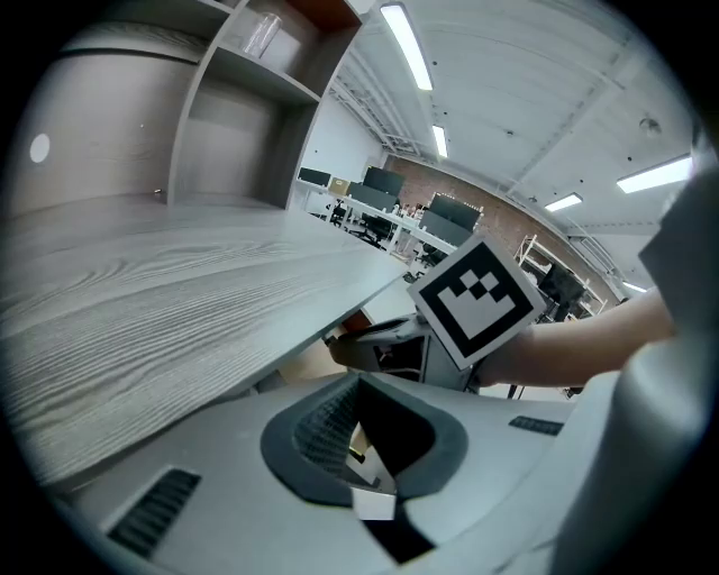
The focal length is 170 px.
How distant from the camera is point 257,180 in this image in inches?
15.18

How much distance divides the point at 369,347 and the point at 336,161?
14.102 ft

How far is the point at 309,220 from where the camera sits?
0.362 m

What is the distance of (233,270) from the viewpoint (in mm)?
121

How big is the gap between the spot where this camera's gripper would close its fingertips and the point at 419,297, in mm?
55

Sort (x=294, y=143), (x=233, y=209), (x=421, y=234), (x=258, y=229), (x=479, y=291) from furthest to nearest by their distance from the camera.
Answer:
1. (x=421, y=234)
2. (x=294, y=143)
3. (x=233, y=209)
4. (x=258, y=229)
5. (x=479, y=291)

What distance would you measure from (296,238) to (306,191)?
3.643 m

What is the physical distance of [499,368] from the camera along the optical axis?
0.100 metres

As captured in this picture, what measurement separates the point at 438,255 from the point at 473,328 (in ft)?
8.647

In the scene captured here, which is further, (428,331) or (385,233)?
(385,233)

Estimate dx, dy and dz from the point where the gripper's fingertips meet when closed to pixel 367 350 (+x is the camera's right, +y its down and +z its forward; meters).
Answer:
(0.002, 0.006, 0.032)

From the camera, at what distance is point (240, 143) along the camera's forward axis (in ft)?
0.951

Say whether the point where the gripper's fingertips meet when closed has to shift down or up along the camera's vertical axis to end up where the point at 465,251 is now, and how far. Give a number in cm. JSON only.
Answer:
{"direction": "up", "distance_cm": 7.3}

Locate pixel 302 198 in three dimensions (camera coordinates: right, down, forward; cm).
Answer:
(-114.1, -180.0, 327.8)

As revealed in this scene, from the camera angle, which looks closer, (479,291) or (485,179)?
(479,291)

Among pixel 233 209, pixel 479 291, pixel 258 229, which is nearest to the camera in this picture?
pixel 479 291

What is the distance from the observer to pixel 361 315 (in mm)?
291

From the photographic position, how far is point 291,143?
12.70 inches

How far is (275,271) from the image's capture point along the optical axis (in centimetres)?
14.4

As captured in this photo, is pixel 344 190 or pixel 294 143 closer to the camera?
pixel 294 143

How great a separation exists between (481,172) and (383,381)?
5269 millimetres

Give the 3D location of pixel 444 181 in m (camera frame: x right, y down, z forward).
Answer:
(2.317, -2.702, 3.806)

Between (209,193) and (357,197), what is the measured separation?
91.49 inches

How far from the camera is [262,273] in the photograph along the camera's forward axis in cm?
13.3

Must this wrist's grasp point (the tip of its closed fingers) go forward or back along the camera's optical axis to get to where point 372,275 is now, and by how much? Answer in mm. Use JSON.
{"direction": "forward", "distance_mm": 109}

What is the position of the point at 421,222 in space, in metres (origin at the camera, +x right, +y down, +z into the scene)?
(0.830, -0.772, 2.021)

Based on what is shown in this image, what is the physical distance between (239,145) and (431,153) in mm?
4871
